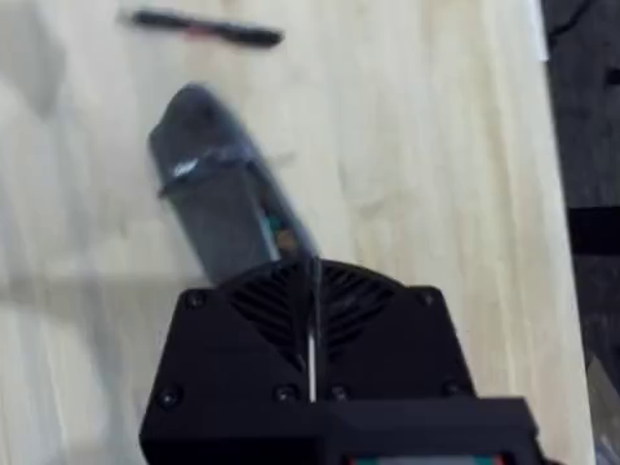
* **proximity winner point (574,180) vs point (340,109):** point (340,109)
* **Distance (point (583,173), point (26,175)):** 227 centimeters
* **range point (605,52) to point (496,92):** 207 centimeters
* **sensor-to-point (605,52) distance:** 217 centimeters
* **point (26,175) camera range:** 36 centimeters
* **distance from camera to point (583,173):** 210 centimeters
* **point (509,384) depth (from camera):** 57 centimeters
